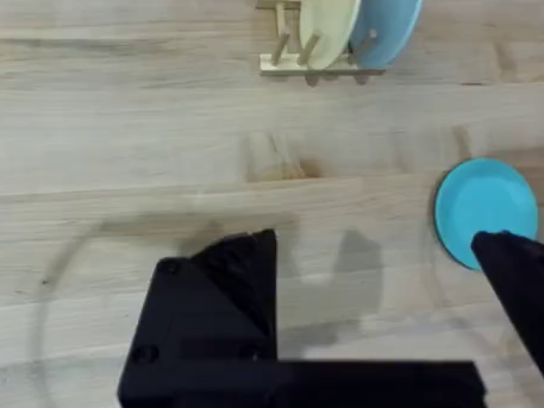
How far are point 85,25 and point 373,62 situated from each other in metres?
0.261

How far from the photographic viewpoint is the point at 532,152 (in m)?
0.459

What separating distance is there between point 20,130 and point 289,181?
0.239m

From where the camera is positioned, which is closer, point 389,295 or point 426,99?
point 389,295

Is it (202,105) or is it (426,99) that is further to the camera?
(426,99)

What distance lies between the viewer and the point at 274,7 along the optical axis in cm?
42.7

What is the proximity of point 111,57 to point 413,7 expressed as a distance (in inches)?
10.32

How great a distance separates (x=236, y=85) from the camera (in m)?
0.412

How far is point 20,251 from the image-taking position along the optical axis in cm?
36.6

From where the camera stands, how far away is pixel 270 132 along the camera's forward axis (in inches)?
16.27

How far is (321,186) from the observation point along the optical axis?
416 mm

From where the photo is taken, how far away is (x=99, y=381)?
36.6 centimetres

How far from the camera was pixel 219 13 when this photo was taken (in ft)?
1.367

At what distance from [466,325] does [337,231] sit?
16.1 centimetres

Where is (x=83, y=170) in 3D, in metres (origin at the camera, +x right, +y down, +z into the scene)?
(-0.164, -0.029, 0.381)

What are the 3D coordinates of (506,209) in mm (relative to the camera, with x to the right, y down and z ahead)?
(241, 6, 441)

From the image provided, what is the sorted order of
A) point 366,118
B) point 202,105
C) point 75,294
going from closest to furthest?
1. point 75,294
2. point 202,105
3. point 366,118

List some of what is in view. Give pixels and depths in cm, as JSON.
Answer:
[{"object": "pale plate", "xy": [331, 18], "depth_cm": 35.4}, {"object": "turquoise plate", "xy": [483, 211], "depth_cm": 43.8}, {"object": "bluish plate", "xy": [387, 20], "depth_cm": 36.4}]
